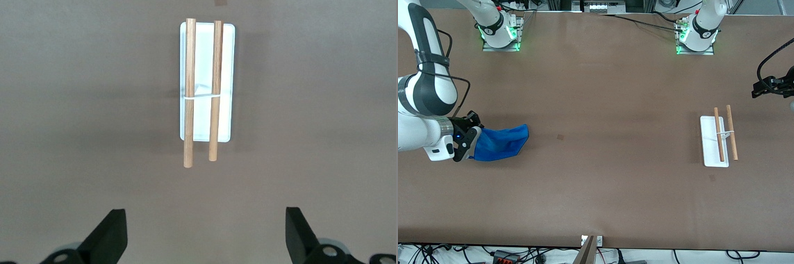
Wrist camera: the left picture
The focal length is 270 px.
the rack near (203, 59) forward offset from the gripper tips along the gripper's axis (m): 0.37
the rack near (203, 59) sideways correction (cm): 3 to the left
